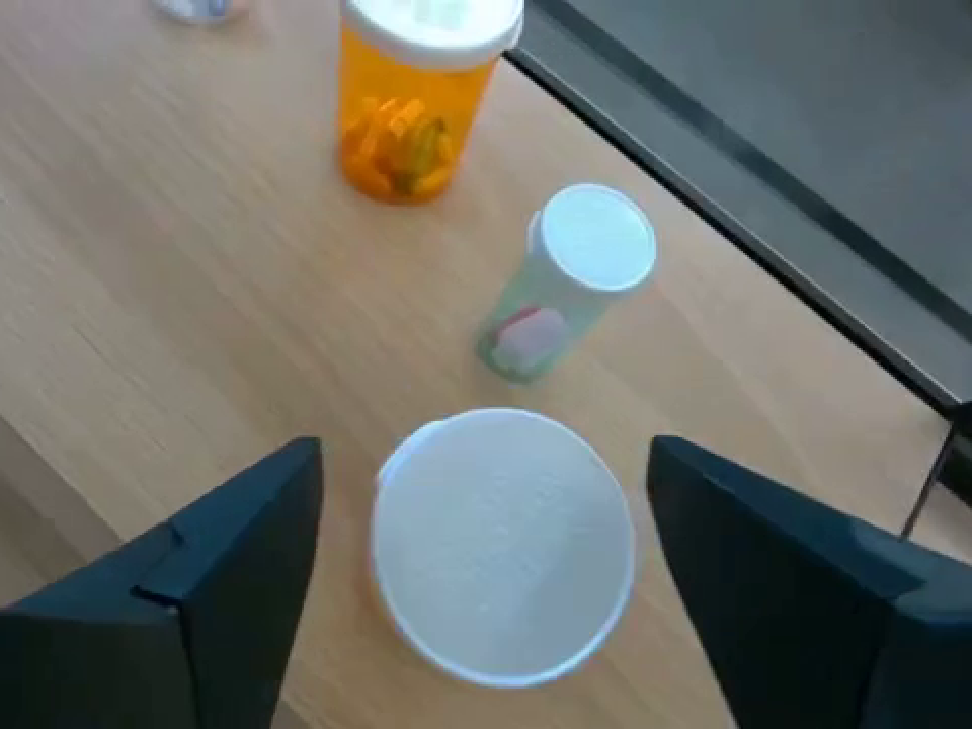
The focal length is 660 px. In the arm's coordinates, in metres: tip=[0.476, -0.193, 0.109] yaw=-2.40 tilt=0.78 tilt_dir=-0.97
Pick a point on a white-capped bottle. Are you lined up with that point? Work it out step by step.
White-capped bottle: at (503, 535)
Going straight down, the gripper lands at: (500, 478)
Gap right in the image: about 0.000 m
Gap up in the image: about -0.008 m
Image right, in the arm's axes = (cos(yaw), sin(yaw)) = (cos(-2.40), sin(-2.40)) = (-0.737, -0.675)
Image up, in the arm's axes = (-sin(yaw), cos(yaw)) = (0.675, -0.737)
Move = gap right * image right + gap up * image up = 0.000 * (-0.737, -0.675) + (-0.008) * (0.675, -0.737) = (-0.005, 0.006) m
Target = tip + move = (0.476, -0.193) + (-0.005, 0.006) = (0.471, -0.187) m
Distance to move = sqrt((-0.005)^2 + 0.006^2) = 0.008 m
Lined up (within 0.02 m)? 0.008 < 0.02, so yes
